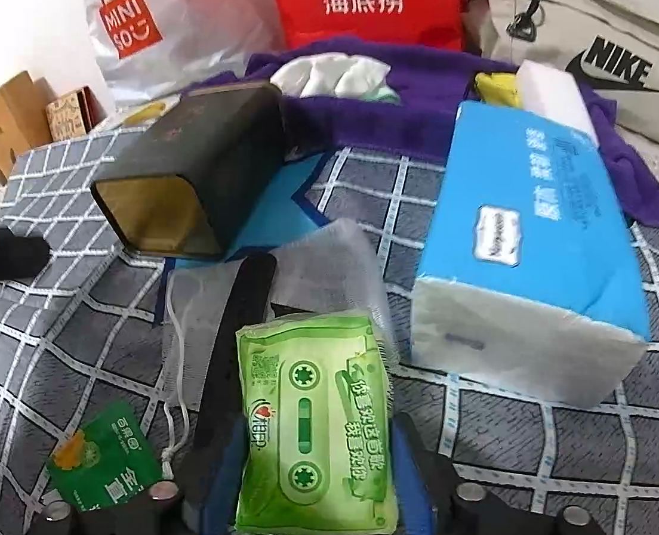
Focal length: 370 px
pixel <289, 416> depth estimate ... 4.1 in
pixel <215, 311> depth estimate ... 6.8 in
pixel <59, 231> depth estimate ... 10.1 in
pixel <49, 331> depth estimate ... 6.5 in
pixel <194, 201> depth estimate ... 6.8 in
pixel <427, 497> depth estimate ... 2.6 in
